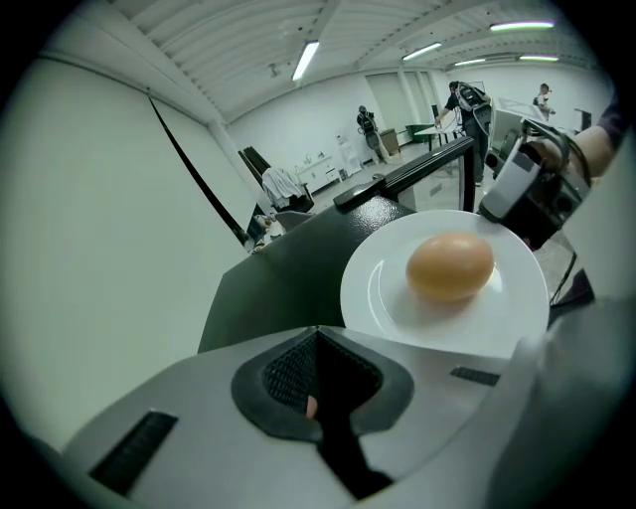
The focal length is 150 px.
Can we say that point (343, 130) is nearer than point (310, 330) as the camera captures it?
No

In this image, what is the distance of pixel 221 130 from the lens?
1966 millimetres

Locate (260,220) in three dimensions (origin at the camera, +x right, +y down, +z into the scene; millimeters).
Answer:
(-936, -559, 2360)

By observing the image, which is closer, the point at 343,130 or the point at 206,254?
the point at 206,254

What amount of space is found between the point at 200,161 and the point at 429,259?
197.9 cm

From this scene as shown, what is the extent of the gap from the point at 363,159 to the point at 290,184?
2.46 meters

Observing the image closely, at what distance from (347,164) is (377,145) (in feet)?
2.91

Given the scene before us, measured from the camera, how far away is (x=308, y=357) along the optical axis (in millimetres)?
89

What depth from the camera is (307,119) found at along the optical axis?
2.77 meters

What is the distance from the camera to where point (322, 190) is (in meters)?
3.74

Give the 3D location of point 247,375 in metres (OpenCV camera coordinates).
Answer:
(-0.030, 0.052, 0.050)

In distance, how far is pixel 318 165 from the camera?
3346 mm

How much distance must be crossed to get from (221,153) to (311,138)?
6.716 feet

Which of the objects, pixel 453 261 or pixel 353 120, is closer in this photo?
pixel 453 261

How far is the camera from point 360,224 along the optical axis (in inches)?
8.09

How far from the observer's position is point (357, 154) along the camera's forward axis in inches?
137.33

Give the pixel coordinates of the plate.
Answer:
(397, 299)

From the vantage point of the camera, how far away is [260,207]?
2945 mm
